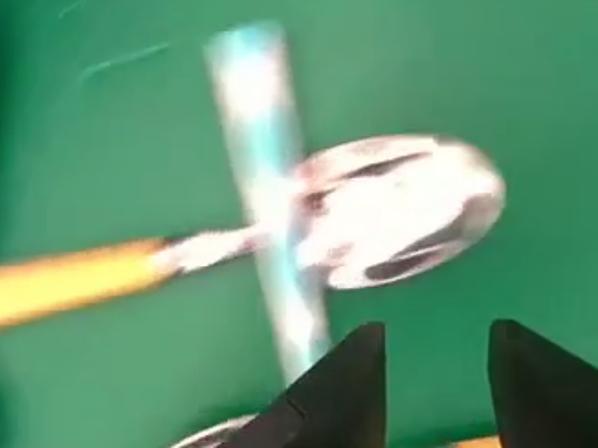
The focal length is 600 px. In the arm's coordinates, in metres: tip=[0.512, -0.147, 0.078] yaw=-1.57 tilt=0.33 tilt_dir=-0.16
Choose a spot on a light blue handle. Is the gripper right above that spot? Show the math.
Light blue handle: at (266, 173)
Going straight down, the gripper lands at: (401, 306)
Error right in the picture ≈ -0.039 m
Error up in the picture ≈ 0.040 m
Picture right, in the arm's axes = (cos(yaw), sin(yaw)) = (cos(-1.57), sin(-1.57)) = (0.001, -1.000)
Picture up, in the arm's axes = (-sin(yaw), cos(yaw)) = (1.000, 0.001)
Move = error right × picture right + error up × picture up = -0.039 × (0.001, -1.000) + 0.040 × (1.000, 0.001) = (0.040, 0.039) m
New position = tip + move = (0.512, -0.147) + (0.040, 0.039) = (0.552, -0.108) m
Distance to move = √(0.040² + 0.039²) = 0.056 m
Lined up (within 0.02 m)? 0.056 ≥ 0.02, so no
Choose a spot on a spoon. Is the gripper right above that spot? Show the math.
Spoon: at (393, 212)
Going straight down, the gripper lands at: (401, 306)
Error right in the picture ≈ -0.004 m
Error up in the picture ≈ 0.028 m
Picture right, in the arm's axes = (cos(yaw), sin(yaw)) = (cos(-1.57), sin(-1.57)) = (0.001, -1.000)
Picture up, in the arm's axes = (-sin(yaw), cos(yaw)) = (1.000, 0.001)
Move = error right × picture right + error up × picture up = -0.004 × (0.001, -1.000) + 0.028 × (1.000, 0.001) = (0.028, 0.004) m
New position = tip + move = (0.512, -0.147) + (0.028, 0.004) = (0.540, -0.143) m
Distance to move = √(0.028² + 0.004²) = 0.028 m
Lined up (within 0.02 m)? 0.028 ≥ 0.02, so no
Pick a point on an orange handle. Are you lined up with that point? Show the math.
Orange handle: at (28, 287)
Going straight down, the gripper lands at: (401, 306)
Error right in the picture ≈ -0.111 m
Error up in the picture ≈ 0.007 m
Picture right, in the arm's axes = (cos(yaw), sin(yaw)) = (cos(-1.57), sin(-1.57)) = (0.001, -1.000)
Picture up, in the arm's axes = (-sin(yaw), cos(yaw)) = (1.000, 0.001)
Move = error right × picture right + error up × picture up = -0.111 × (0.001, -1.000) + 0.007 × (1.000, 0.001) = (0.007, 0.111) m
New position = tip + move = (0.512, -0.147) + (0.007, 0.111) = (0.519, -0.036) m
Distance to move = √(0.007² + 0.111²) = 0.111 m
Lined up (within 0.02 m)? 0.111 ≥ 0.02, so no
